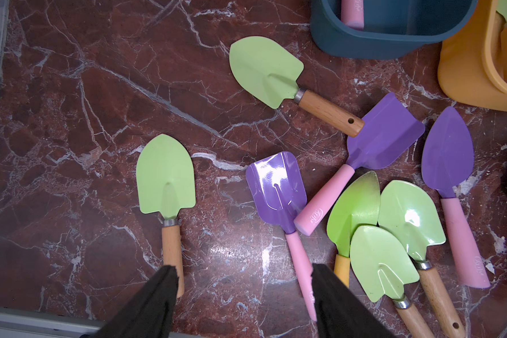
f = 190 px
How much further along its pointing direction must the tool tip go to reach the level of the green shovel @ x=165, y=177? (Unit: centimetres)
roughly 16.1 cm
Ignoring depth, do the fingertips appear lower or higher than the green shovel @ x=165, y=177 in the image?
lower
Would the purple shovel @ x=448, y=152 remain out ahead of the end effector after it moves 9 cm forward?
yes
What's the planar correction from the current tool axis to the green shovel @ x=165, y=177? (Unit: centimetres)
10.4 cm to the left, 4.1 cm down
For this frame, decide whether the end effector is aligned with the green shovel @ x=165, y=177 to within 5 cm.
no
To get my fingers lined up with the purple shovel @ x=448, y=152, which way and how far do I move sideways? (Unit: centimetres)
27.9 cm to the right
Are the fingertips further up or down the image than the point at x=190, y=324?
up
